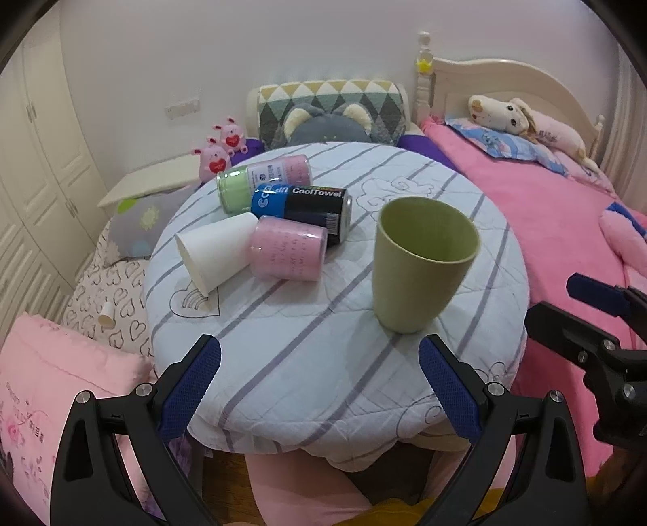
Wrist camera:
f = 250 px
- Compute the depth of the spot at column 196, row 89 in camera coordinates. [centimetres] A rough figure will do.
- roughly 96 cm
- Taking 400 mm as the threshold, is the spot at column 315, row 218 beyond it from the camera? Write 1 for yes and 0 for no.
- 0
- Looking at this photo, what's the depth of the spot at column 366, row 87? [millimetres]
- roughly 902 mm
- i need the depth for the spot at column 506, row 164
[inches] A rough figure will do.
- roughly 29 in
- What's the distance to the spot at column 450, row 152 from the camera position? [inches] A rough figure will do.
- roughly 32 in
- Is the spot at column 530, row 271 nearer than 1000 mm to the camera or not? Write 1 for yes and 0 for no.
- 1
